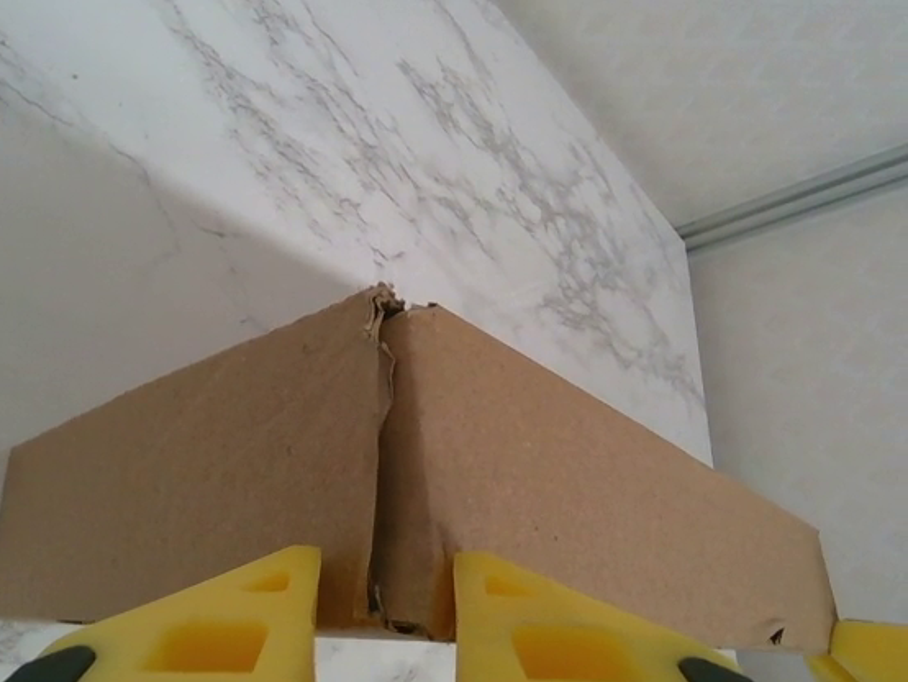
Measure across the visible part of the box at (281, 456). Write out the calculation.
Real size ~ 21.9 cm
Opposite edges: (25, 443), (732, 480)
Size in pixels = sqrt((732 - 25)**2 + (480 - 443)**2) = 708 px
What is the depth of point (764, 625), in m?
0.206
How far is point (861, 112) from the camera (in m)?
0.670
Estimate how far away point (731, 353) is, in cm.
80.4
